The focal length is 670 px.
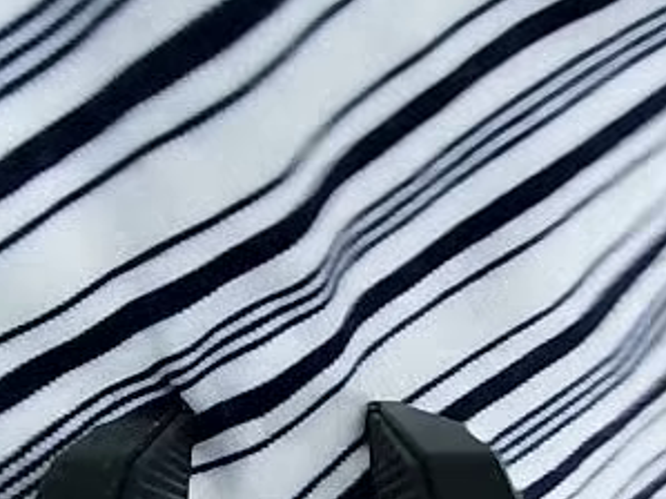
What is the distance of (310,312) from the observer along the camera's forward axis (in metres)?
0.10

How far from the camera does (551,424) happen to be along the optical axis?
12.6cm

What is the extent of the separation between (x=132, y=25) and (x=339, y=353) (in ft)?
0.17

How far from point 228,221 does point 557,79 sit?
62 mm

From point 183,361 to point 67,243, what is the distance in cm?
2.2

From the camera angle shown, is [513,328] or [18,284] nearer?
[18,284]

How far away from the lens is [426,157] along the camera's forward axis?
0.11 m

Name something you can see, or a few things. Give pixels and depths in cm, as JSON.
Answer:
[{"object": "striped cloth", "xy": [248, 70], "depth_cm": 9.5}]

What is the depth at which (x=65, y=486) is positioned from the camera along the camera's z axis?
6.7cm

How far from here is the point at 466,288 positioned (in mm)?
116

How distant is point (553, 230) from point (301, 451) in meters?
0.06

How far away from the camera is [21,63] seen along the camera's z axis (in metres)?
0.08

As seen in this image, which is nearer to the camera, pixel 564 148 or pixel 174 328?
pixel 174 328

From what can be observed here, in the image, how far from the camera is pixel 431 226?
11.2cm

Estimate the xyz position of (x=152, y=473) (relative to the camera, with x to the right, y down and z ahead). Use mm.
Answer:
(-21, 25, 73)

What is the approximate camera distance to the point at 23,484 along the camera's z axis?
0.285ft

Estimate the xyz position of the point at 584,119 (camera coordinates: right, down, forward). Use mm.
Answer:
(42, -21, 124)
